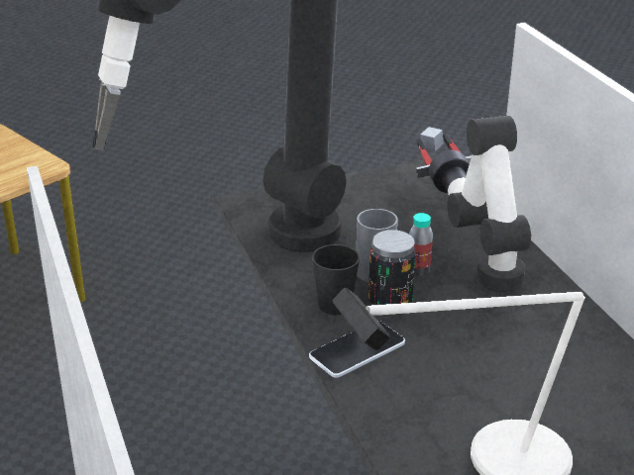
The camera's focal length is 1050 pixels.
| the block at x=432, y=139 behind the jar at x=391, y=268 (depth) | 0.4 metres |
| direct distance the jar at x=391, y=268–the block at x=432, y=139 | 0.5 metres |
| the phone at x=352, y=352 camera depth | 1.7 metres |
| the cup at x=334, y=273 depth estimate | 1.8 metres |
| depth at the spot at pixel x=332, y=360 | 1.7 metres |
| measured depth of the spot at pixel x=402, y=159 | 4.0 metres |
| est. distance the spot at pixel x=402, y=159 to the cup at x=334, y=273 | 2.3 metres |
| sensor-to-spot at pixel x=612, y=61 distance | 4.9 metres |
